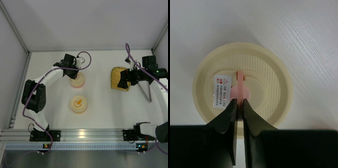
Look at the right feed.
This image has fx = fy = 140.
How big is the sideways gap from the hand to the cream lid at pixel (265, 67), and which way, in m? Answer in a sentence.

The left/right displacement of the cream lid at pixel (265, 67) relative to the tool tip is 0.030 m to the right.

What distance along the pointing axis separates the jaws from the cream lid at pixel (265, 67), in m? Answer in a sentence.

Counting only the direction the gripper points, the cream lid at pixel (265, 67) is ahead of the jaw tips by 0.040 m.

